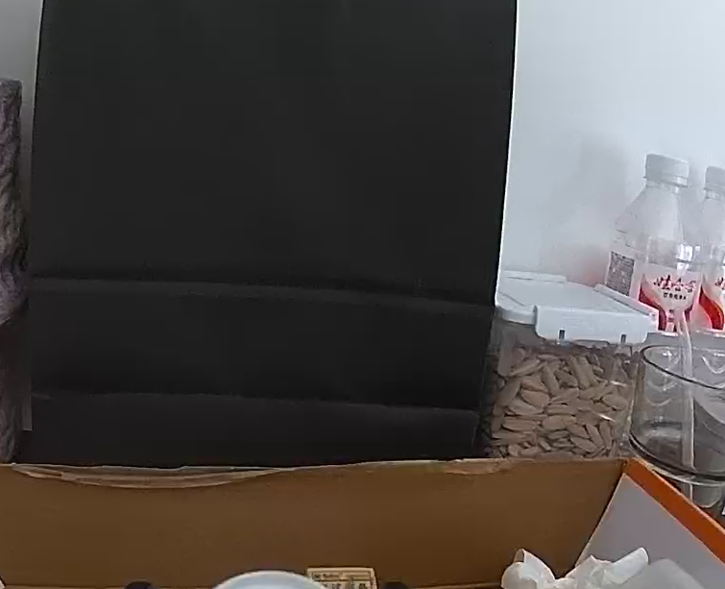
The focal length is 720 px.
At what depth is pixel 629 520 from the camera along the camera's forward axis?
321 millimetres

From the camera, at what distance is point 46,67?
34.0 centimetres

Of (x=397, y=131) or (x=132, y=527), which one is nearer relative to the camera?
(x=132, y=527)

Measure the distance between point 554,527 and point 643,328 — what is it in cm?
14.8

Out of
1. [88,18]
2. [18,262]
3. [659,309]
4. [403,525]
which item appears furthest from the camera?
[659,309]

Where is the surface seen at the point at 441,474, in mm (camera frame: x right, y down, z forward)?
(36, 78, 308)

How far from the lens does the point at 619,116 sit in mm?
509

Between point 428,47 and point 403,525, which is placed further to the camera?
point 428,47

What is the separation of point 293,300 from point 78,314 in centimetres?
11.7

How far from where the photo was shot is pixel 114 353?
14.65 inches

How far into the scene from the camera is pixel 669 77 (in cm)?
50.8

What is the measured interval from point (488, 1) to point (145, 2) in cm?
17.8

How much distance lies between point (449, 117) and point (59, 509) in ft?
0.884

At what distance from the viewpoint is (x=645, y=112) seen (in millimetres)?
512

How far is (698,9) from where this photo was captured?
1.644 ft

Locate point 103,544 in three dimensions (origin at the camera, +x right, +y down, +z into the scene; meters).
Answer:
(-0.110, 0.105, 0.279)

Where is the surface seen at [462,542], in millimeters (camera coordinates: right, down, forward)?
(48, 113, 317)

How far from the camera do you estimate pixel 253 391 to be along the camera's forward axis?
38.9 cm

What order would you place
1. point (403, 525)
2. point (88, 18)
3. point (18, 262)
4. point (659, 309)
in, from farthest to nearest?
point (659, 309), point (18, 262), point (88, 18), point (403, 525)

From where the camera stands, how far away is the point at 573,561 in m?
0.338

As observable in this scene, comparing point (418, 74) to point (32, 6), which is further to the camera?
point (32, 6)

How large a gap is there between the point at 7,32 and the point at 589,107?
1.339 ft

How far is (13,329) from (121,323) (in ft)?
0.297
